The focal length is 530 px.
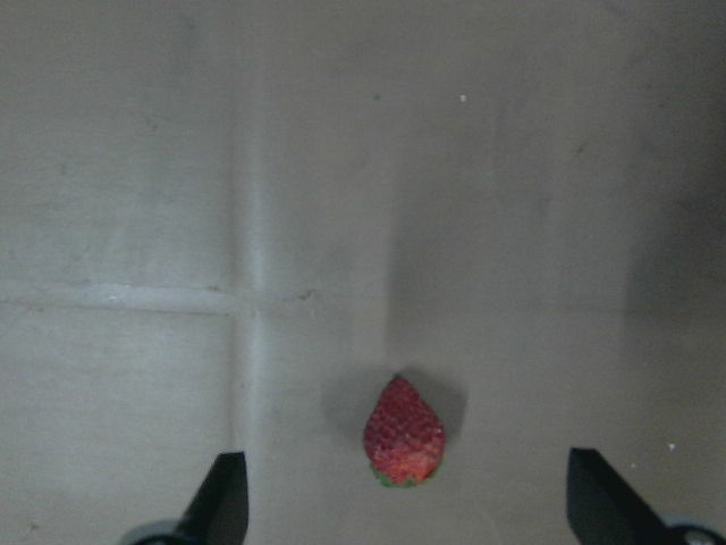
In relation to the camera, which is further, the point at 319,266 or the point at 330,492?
the point at 330,492

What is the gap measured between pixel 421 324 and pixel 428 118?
0.256ft

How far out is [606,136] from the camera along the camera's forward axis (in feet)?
0.63

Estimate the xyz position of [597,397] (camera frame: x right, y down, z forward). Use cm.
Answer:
(9.5, 5.0, 21.4)

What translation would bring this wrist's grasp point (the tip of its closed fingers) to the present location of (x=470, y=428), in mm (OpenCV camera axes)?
(32, 6, 58)

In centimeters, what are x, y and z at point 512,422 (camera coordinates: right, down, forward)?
(6.1, 6.1, 21.7)

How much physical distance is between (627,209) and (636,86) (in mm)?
44

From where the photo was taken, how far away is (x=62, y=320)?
0.21 m

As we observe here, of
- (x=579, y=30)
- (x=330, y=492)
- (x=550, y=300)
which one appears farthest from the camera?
(x=330, y=492)

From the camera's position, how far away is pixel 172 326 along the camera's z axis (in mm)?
210

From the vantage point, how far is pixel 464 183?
196 mm

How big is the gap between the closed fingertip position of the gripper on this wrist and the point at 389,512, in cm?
8.1

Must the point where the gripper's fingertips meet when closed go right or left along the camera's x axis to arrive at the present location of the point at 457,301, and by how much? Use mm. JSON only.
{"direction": "right", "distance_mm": 24}

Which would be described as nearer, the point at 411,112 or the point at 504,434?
the point at 411,112

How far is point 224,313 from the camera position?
0.21 m

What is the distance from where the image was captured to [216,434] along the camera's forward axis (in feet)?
0.72

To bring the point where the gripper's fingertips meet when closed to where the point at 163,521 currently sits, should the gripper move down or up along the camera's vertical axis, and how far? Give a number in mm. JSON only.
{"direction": "down", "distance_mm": 51}

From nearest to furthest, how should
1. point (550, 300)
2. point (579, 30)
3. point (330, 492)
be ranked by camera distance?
point (579, 30)
point (550, 300)
point (330, 492)

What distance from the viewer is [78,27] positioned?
0.19 meters

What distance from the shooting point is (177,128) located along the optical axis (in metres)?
0.19

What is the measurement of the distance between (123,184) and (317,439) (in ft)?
0.42

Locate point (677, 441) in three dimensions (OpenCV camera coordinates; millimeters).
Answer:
(130, 69, 218)

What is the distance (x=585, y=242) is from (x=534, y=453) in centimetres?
9.0

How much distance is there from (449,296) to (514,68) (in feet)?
0.28

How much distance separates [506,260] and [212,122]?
0.398ft

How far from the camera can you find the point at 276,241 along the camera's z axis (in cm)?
20.2
